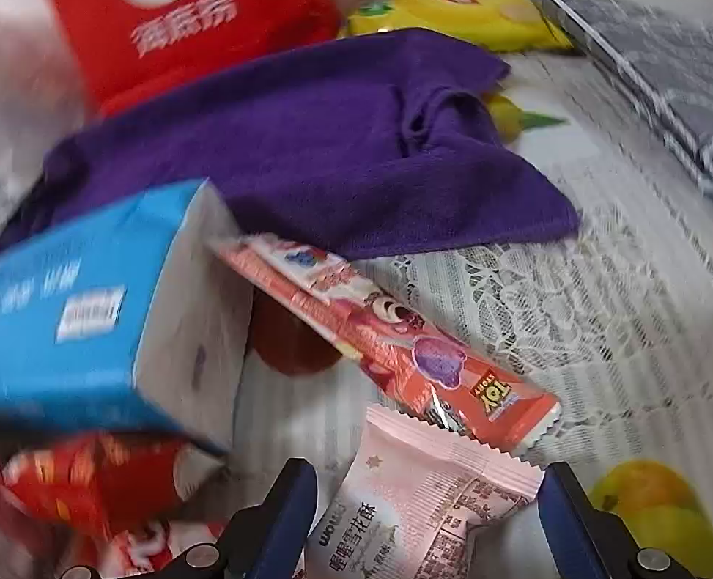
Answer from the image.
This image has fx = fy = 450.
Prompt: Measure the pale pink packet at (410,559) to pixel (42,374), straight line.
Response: Around 117 mm, point to point.

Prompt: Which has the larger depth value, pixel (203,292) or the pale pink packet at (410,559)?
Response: Pixel (203,292) is deeper.

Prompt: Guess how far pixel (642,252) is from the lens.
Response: It's about 155 mm away.

